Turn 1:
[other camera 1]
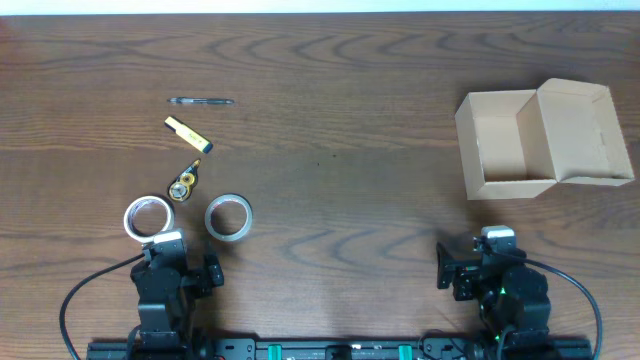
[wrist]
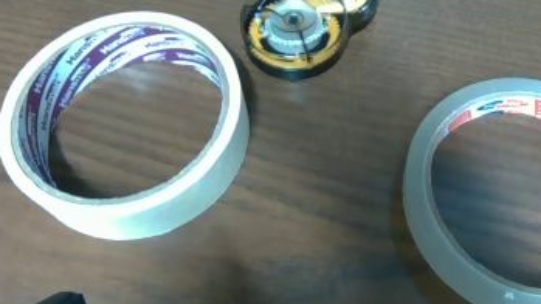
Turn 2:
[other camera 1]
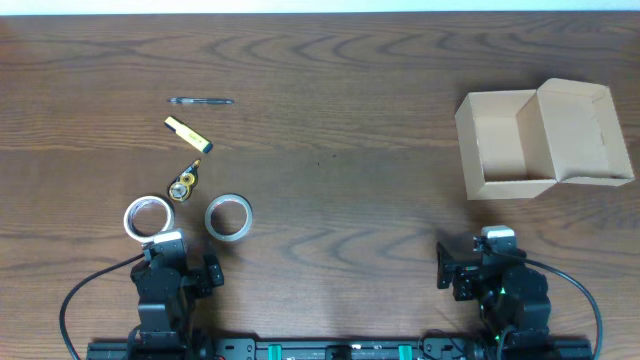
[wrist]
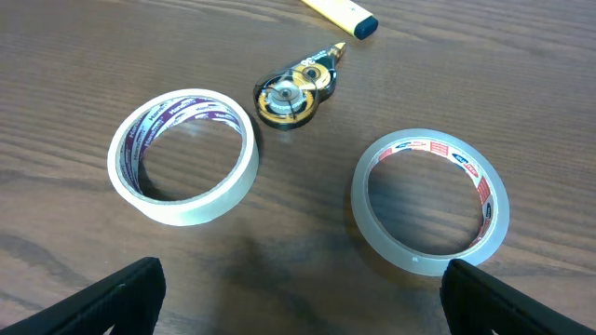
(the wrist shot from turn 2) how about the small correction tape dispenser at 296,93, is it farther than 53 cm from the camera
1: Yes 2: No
2
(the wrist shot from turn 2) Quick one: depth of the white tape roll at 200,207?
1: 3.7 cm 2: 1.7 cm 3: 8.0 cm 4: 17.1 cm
4
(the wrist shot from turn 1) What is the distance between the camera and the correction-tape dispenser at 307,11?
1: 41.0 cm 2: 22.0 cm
2
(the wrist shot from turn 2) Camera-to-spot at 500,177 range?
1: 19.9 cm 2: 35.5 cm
1
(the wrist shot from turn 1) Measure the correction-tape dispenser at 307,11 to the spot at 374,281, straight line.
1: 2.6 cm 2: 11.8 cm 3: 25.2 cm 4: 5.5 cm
2
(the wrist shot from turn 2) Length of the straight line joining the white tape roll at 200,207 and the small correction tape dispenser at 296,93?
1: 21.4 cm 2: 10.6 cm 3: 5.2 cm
2
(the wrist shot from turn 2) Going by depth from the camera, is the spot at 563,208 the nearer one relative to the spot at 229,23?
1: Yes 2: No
1
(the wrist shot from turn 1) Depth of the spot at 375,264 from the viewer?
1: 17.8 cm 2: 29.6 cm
1
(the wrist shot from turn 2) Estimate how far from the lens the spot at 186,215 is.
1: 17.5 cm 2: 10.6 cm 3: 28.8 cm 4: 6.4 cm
1
